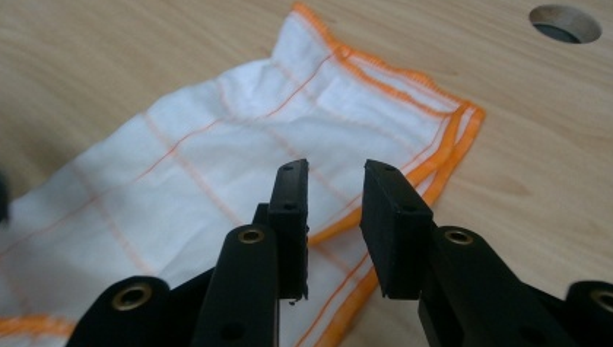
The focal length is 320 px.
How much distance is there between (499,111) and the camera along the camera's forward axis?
0.639 ft

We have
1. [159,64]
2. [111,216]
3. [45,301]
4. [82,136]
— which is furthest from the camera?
[159,64]

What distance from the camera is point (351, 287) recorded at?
14.1cm

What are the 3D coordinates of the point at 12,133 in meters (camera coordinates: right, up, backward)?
(-0.179, 0.024, -0.190)

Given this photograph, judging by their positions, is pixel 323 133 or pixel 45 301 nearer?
pixel 45 301

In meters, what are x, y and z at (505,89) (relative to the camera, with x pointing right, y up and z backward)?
(0.129, 0.054, -0.205)

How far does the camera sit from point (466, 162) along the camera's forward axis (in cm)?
17.6

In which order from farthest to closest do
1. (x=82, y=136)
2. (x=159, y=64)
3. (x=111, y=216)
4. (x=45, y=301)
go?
(x=159, y=64)
(x=82, y=136)
(x=111, y=216)
(x=45, y=301)

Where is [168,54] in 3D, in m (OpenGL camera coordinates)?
(-0.099, 0.086, -0.226)

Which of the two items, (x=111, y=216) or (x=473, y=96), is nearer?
(x=111, y=216)

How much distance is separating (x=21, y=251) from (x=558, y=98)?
0.311 m

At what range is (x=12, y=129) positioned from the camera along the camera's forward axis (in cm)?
19.1

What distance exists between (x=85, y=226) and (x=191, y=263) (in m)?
0.060

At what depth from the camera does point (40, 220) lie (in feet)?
0.514

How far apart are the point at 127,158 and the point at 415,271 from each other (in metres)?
0.161

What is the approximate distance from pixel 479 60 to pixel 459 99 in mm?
47

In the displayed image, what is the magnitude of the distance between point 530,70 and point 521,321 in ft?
0.741

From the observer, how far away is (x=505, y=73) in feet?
0.698

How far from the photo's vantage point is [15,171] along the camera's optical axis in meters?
0.175

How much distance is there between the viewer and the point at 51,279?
14.1cm

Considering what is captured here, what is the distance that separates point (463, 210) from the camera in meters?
0.161

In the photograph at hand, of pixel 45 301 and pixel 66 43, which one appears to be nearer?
pixel 45 301

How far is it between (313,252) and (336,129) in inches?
2.96
